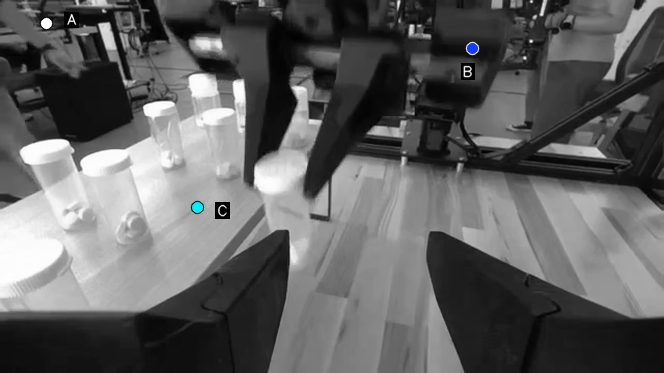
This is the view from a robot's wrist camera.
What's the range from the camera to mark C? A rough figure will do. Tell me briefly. Around 27 centimeters.
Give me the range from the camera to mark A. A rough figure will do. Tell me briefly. Looks like 326 centimeters.
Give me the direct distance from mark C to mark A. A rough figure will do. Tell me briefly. Close to 436 centimeters.
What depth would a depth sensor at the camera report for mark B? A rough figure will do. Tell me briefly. Around 16 centimeters.
